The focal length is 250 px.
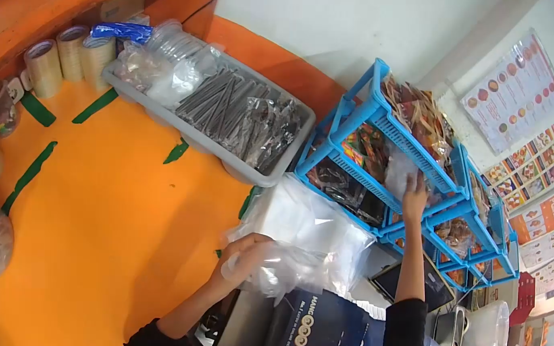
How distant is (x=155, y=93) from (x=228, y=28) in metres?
0.31

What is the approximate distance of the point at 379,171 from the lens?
1.810 ft

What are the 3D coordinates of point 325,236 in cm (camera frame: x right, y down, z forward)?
(11.2, 14.1, 54.3)

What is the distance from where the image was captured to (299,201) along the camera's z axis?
1.759 feet

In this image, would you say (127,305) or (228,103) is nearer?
(127,305)

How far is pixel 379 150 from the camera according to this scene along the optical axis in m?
0.58

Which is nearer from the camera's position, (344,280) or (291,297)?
(291,297)

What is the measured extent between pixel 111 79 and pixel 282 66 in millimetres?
458

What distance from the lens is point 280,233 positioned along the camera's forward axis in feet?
1.68

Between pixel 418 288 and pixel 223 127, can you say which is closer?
pixel 418 288

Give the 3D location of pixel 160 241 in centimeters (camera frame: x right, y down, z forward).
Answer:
(-21.7, 12.8, 41.7)

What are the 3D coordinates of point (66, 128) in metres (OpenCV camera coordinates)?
(-0.495, -0.123, 0.430)

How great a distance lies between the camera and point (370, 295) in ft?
1.86

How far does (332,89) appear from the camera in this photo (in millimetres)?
672

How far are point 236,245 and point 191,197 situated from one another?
0.21 meters

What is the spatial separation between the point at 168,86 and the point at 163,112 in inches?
3.74

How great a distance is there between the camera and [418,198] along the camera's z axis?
431 mm

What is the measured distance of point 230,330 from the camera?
0.40 m

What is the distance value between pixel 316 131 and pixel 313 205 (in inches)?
8.31

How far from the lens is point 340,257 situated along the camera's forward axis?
0.54 meters

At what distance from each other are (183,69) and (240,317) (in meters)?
0.57
